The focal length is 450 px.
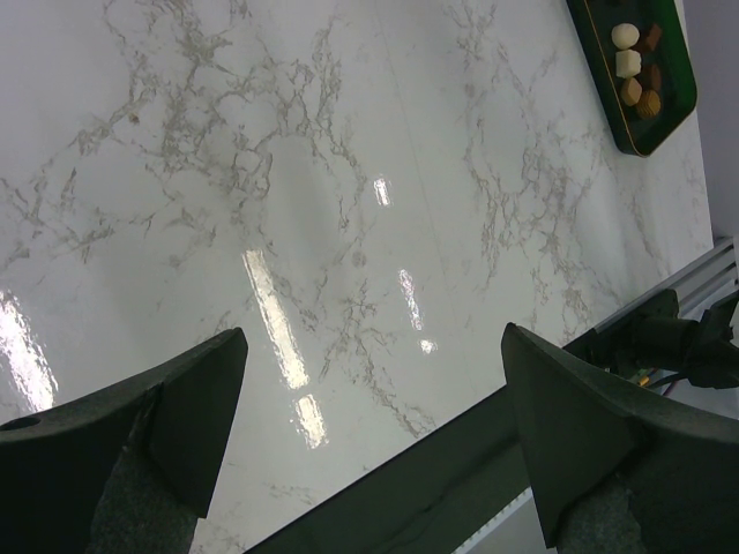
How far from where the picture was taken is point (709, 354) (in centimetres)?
46.5

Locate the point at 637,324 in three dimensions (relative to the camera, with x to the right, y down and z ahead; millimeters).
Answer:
(315, 55, 541)

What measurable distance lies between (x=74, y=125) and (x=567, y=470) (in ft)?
0.977

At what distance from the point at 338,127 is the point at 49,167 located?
0.620ft

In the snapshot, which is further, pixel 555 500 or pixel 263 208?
pixel 263 208

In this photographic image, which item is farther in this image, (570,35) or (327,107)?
(570,35)

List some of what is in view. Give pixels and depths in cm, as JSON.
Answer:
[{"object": "dark green tray", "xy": [599, 68], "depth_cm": 49.8}]

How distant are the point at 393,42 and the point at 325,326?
0.237 meters

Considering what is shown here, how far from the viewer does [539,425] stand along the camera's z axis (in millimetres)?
115

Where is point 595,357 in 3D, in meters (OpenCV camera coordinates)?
(0.253, 0.091, 0.520)

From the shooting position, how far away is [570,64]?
489mm

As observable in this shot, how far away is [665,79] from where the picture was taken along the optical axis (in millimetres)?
580

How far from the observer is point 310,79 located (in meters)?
0.332

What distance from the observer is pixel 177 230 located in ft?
0.943

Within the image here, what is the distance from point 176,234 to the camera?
0.287m

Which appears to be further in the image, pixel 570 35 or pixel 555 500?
pixel 570 35

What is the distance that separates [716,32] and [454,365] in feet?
2.051

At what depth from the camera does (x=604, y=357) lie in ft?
1.715
